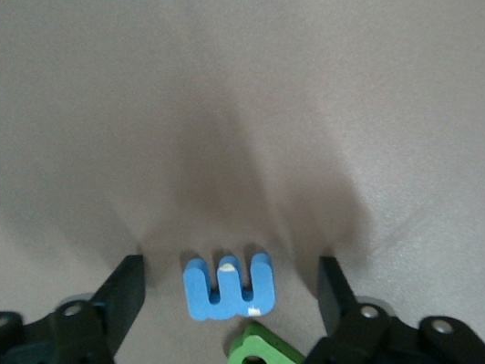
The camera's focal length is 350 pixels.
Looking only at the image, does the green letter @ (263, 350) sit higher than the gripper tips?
no

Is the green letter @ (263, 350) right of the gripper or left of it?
right

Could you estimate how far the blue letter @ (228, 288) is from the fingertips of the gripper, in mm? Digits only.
22

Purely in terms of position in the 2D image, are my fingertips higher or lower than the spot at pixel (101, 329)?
higher

